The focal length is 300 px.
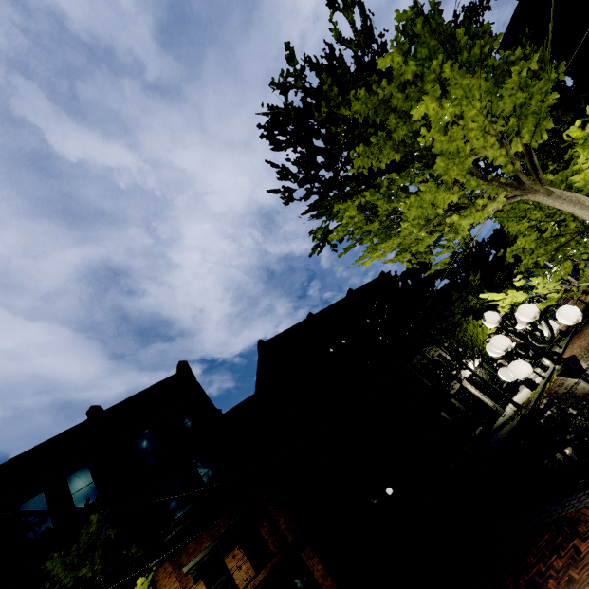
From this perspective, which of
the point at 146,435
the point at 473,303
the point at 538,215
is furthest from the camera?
the point at 473,303

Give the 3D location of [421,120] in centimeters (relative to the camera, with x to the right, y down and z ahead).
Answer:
(212, -289, 506)

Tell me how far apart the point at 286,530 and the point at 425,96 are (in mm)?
17031

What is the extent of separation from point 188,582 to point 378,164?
55.7 ft

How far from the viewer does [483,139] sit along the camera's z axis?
454 centimetres

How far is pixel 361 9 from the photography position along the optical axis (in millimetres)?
5295

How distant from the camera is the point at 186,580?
12583 millimetres

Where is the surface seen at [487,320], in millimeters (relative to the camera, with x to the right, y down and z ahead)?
(2809, 374, 4406)

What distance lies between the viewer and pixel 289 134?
740 cm

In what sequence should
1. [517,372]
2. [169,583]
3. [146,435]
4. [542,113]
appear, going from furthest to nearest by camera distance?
1. [146,435]
2. [169,583]
3. [542,113]
4. [517,372]

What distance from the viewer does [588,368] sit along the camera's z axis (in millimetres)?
13492

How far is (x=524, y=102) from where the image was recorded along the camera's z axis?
14.3ft

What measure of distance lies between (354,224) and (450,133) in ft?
6.44

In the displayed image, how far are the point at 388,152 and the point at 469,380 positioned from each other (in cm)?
2250

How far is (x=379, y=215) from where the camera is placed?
17.9ft

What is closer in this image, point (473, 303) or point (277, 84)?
point (277, 84)

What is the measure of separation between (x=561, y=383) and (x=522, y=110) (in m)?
16.4

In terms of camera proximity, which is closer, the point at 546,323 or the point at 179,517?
the point at 546,323

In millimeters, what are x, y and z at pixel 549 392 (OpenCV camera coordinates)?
(13423, 5137, 15871)

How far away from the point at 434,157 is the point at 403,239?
1.81 metres

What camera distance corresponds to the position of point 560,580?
5.89 m

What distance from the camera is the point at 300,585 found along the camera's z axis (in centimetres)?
1290

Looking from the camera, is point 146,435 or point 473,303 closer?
point 146,435
